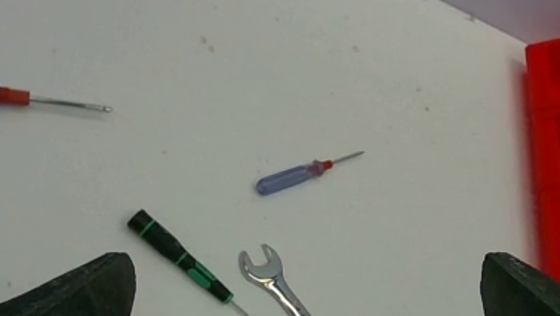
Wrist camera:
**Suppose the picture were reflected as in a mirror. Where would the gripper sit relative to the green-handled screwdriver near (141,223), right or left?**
Left.

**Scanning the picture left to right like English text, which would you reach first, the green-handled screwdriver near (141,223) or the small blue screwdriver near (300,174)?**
The green-handled screwdriver.

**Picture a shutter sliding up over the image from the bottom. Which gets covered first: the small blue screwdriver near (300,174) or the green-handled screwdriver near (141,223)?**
The green-handled screwdriver.

